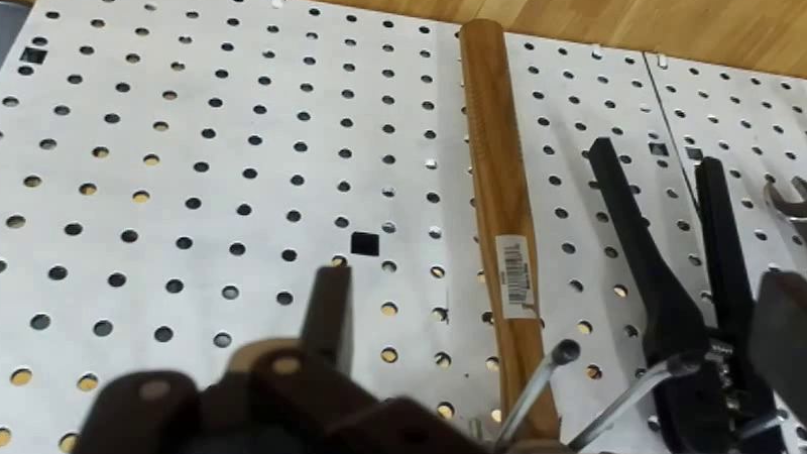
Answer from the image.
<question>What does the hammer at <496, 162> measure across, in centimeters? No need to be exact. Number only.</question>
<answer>3</answer>
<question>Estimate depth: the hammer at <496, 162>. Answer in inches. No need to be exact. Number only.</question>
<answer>16</answer>
